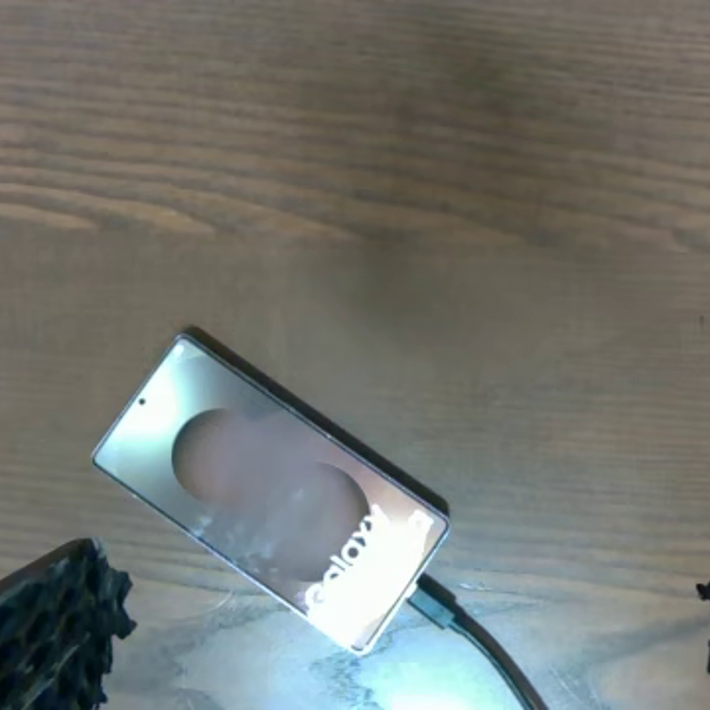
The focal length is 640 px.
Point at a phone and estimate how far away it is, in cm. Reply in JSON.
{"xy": [273, 486], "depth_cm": 30.9}
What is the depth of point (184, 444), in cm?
31.0
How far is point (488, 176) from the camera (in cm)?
34.0
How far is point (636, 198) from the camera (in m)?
0.342
